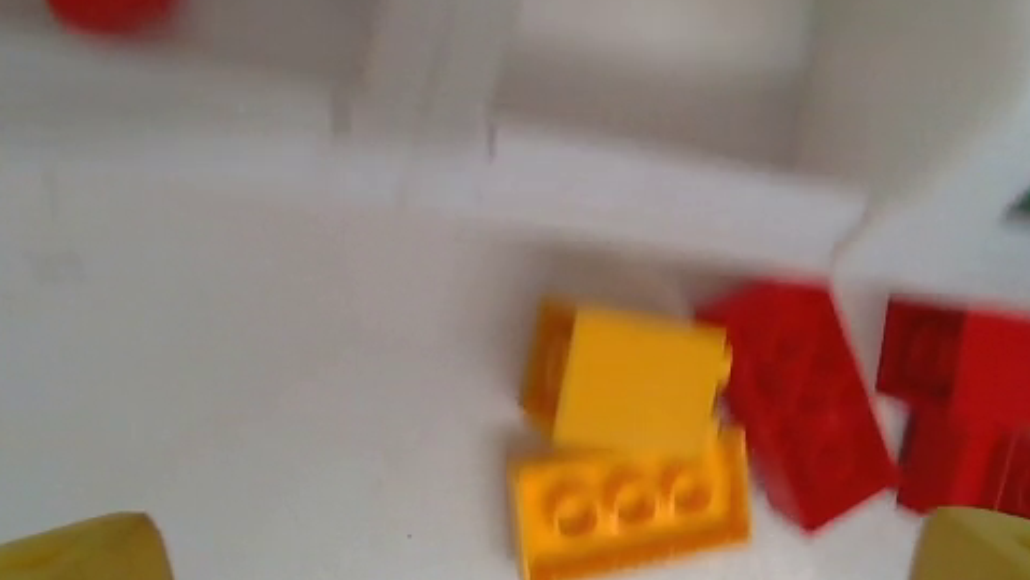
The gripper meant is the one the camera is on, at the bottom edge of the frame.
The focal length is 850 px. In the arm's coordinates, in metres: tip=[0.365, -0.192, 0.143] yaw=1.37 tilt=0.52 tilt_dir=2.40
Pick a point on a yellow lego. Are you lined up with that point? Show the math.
Yellow lego: at (628, 505)
Spot straight below the gripper: (399, 375)
Offset right in the picture ≈ 0.057 m
Offset up in the picture ≈ -0.036 m
Picture right, in the arm's axes = (cos(yaw), sin(yaw)) = (cos(1.37), sin(1.37)) = (0.199, 0.980)
Picture up, in the arm's axes = (-sin(yaw), cos(yaw)) = (-0.980, 0.199)
Move = offset right × picture right + offset up × picture up = 0.057 × (0.199, 0.980) + (-0.036) × (-0.980, 0.199) = (0.047, 0.049) m
Target = tip + move = (0.365, -0.192) + (0.047, 0.049) = (0.412, -0.143) m
Distance to move = √(0.047² + 0.049²) = 0.068 m
Lined up (within 0.02 m)? 0.068 ≥ 0.02, so no
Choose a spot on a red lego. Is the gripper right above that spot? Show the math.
Red lego: at (798, 397)
Spot straight below the gripper: (399, 375)
Offset right in the picture ≈ 0.101 m
Offset up in the picture ≈ -0.009 m
Picture right, in the arm's axes = (cos(yaw), sin(yaw)) = (cos(1.37), sin(1.37)) = (0.199, 0.980)
Picture up, in the arm's axes = (-sin(yaw), cos(yaw)) = (-0.980, 0.199)
Move = offset right × picture right + offset up × picture up = 0.101 × (0.199, 0.980) + (-0.009) × (-0.980, 0.199) = (0.029, 0.097) m
Target = tip + move = (0.365, -0.192) + (0.029, 0.097) = (0.394, -0.095) m
Distance to move = √(0.029² + 0.097²) = 0.101 m
Lined up (within 0.02 m)? 0.101 ≥ 0.02, so no
